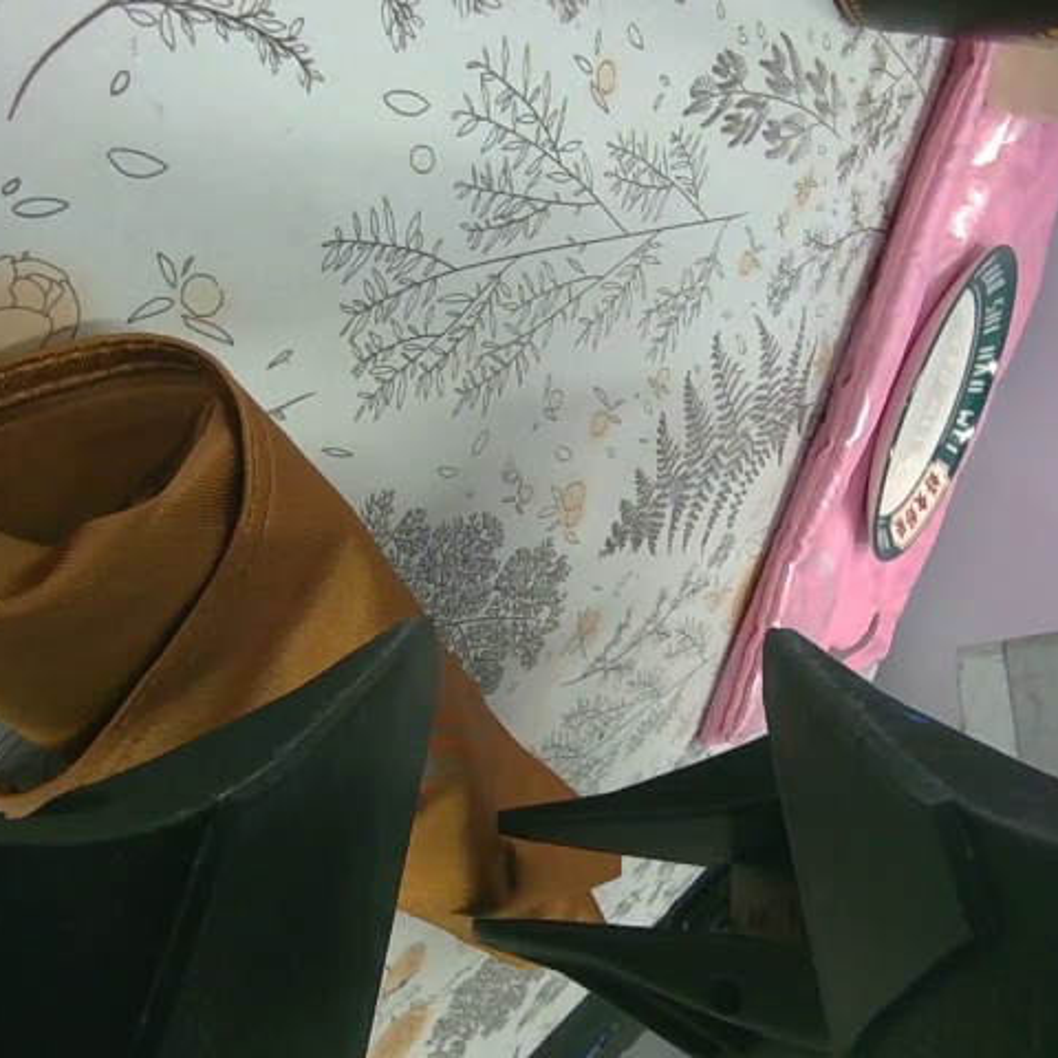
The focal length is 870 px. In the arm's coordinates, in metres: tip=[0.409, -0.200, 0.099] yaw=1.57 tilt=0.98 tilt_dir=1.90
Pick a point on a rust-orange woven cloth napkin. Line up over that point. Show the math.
Rust-orange woven cloth napkin: pixel (139, 567)
Spot straight below the gripper: (360, 527)
Offset right in the picture ≈ -0.043 m
Offset up in the picture ≈ 0.015 m (as if seen from straight overhead; perspective puts the point's pixel below the landing spot)
Picture right, in the arm's axes = (cos(yaw), sin(yaw)) = (cos(1.57), sin(1.57)) = (0.001, 1.000)
Picture up, in the arm's axes = (-sin(yaw), cos(yaw)) = (-1.000, 0.001)
Move = offset right * picture right + offset up * picture up = -0.043 * (0.001, 1.000) + 0.015 * (-1.000, 0.001) = (-0.015, -0.043) m
Goal = tip + move = (0.409, -0.200) + (-0.015, -0.043) = (0.394, -0.243) m
Length of the move = sqrt((-0.015)^2 + (-0.043)^2) = 0.046 m
Lined up to begin with (within 0.02 m)? 0.046 >= 0.02, so no
